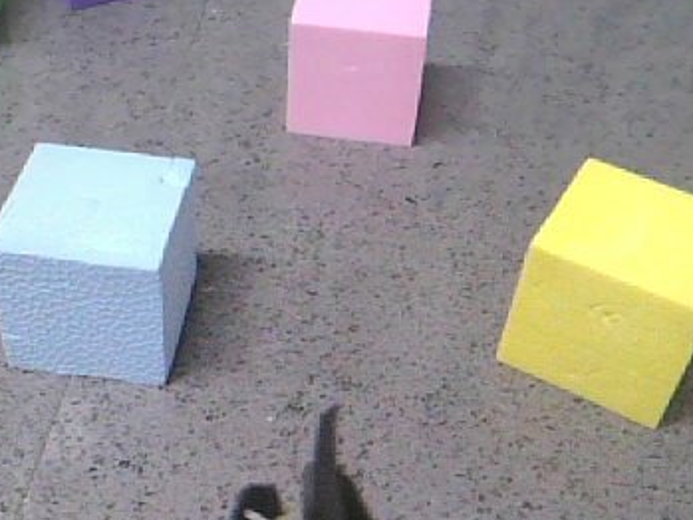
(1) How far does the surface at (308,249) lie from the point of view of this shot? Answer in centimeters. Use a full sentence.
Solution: The surface at (308,249) has a depth from the camera of 41.7 cm.
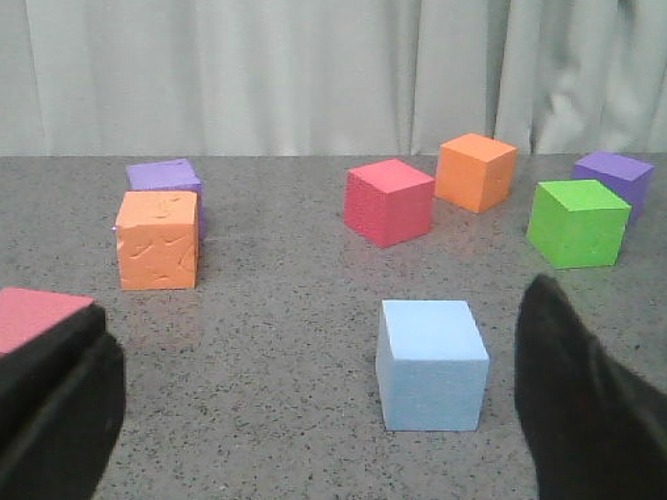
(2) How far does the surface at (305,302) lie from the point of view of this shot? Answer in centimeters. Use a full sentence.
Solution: The surface at (305,302) has a depth from the camera of 53.3 cm.
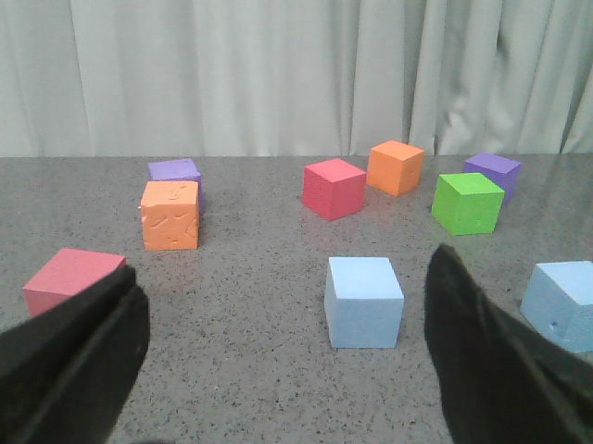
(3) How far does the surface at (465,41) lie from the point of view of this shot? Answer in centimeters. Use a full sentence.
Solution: The surface at (465,41) has a depth from the camera of 76.8 cm.
